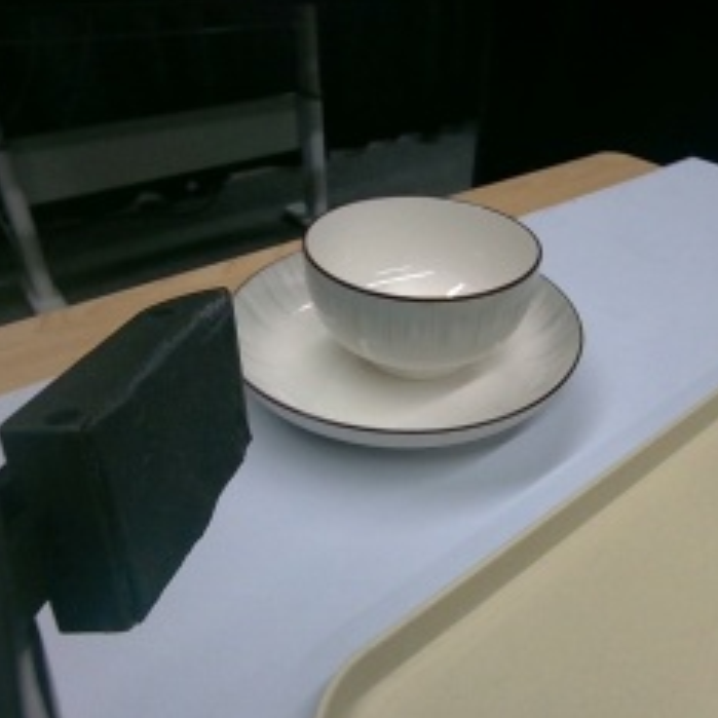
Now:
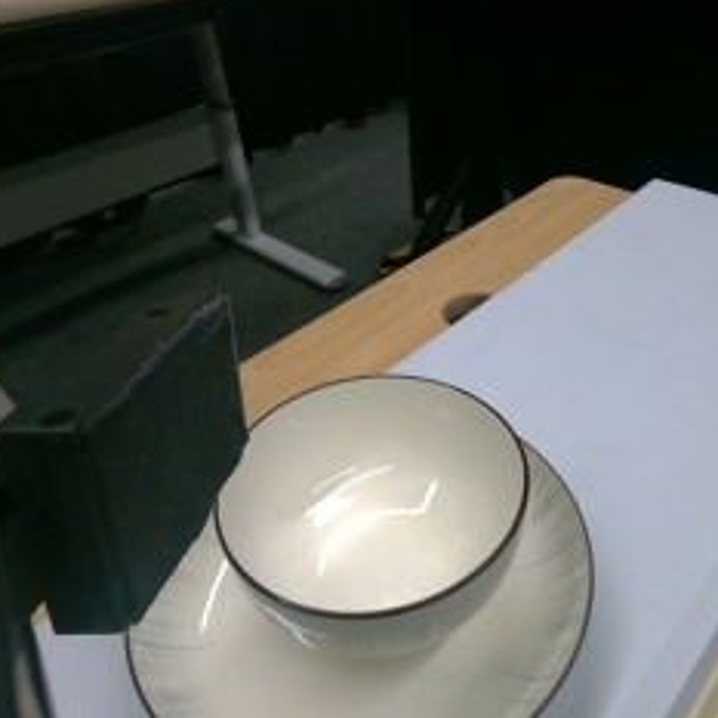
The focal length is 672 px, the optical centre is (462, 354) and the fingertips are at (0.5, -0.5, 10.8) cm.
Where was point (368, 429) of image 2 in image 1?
[423, 239]
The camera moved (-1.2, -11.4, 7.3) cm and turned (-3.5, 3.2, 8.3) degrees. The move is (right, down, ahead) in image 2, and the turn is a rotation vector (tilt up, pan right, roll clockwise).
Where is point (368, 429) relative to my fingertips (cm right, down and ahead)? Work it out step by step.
In image 1: (423, 239)
Lens distortion: small
Corrected for the turn = (423, 239) rotated by (3.5, -3.2, -8.3) degrees = (365, 205)
Shift in y = 205 - 429 = -224 px
Pixels from centre = 205 - 354 = -149 px
Depth = (focal length × move down - pixels from centre × move ahead) / shift = (672 × (-11.4) - (-149) × 7.3) / (-224) = (-7660.8 - (-1087.7)) / (-224) = -6573.1 / (-224) = 29.3 cm
Right of the camera = (x - centre x) × depth / focal length = (368 - 462) × 29.3 / 672 = -4.1 cm
Down from the camera = (y - centre y) × depth / focal length = (429 - 354) × 29.3 / 672 = 3.3 cm
From the fingertips = (right, down, depth) - fingertips = (-4.1, 3.3, 29.3) - (0.5, -0.5, 10.8) = (-4.6, 3.8, 18.5) cm
Between the fingers? no
